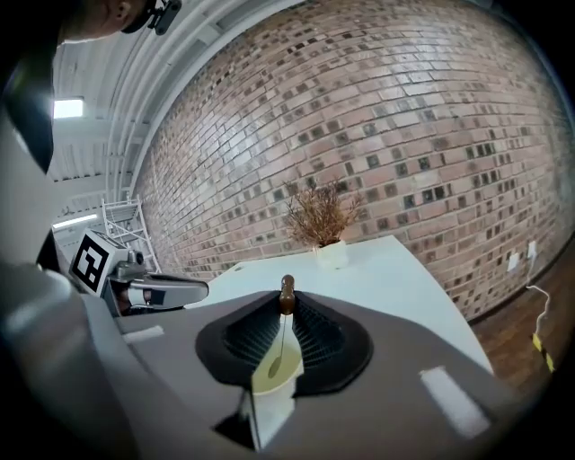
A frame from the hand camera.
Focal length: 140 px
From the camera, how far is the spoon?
Roughly 10.3 cm
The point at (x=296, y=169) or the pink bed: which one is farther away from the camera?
No pink bed in this image
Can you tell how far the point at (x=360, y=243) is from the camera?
Roughly 49.0 cm
